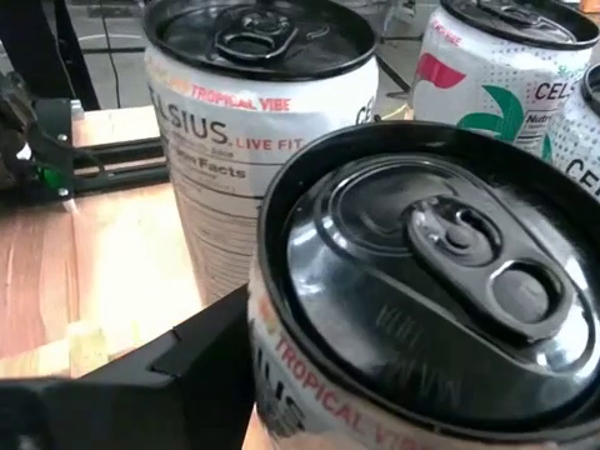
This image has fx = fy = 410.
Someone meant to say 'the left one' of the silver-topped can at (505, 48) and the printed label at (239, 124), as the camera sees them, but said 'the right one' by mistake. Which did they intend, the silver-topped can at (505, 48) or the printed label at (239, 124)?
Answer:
the printed label
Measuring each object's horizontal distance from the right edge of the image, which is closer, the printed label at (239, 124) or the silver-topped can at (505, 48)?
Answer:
the silver-topped can
